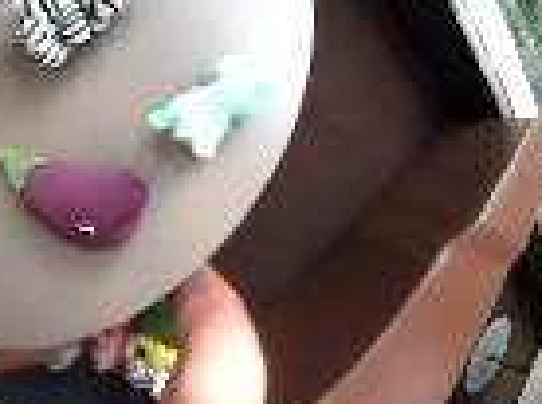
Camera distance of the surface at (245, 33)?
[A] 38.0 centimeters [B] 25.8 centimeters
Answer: A
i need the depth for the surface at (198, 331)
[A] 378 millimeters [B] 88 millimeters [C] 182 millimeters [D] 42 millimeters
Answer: A
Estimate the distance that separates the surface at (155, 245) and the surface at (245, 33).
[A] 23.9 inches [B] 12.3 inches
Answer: B
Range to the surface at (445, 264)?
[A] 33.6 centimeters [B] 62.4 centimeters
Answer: B
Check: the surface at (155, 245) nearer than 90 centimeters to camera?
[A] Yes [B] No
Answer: A
